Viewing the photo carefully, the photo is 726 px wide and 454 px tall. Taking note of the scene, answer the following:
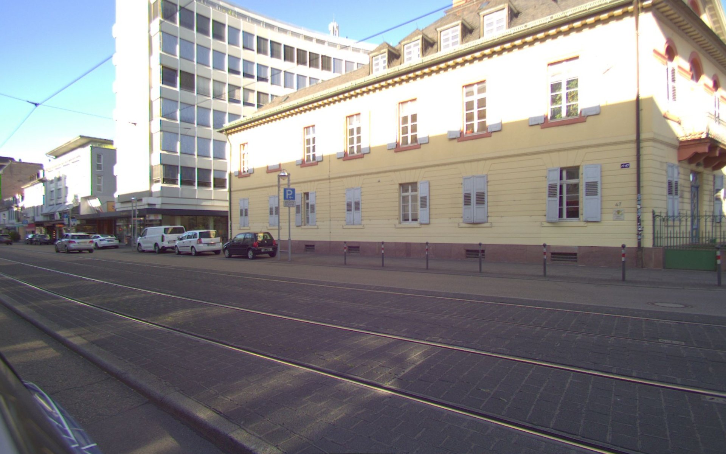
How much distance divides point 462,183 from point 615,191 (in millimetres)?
5720

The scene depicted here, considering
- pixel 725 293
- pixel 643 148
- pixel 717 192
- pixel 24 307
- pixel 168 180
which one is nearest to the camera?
pixel 24 307

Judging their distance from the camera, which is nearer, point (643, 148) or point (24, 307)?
point (24, 307)

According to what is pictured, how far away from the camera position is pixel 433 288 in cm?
971

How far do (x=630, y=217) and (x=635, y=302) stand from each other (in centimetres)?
713

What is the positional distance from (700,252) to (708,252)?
0.20 m

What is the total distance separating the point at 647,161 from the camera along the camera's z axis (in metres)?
12.7

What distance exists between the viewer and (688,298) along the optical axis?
7.79 m

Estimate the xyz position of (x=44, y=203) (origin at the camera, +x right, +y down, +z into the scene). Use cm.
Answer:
(-5443, -378, 6555)

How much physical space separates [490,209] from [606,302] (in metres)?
9.04

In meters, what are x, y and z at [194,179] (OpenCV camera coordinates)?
(-17.22, -4.69, 39.83)

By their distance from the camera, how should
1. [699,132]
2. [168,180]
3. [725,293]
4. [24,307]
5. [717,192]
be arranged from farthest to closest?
[168,180] > [717,192] > [699,132] > [725,293] > [24,307]

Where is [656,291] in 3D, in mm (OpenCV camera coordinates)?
(7029, 1504, 8877)

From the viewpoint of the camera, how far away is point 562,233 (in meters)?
14.4

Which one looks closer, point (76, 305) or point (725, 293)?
point (76, 305)

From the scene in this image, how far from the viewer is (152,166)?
38283 mm

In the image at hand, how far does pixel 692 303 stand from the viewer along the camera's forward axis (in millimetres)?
7140

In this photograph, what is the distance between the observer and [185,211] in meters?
37.6

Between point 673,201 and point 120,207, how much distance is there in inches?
1942

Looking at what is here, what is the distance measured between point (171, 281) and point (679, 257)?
16.0 meters

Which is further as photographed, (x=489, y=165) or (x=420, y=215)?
(x=420, y=215)

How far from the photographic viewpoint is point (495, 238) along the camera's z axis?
1600cm

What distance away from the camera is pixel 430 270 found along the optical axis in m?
13.8
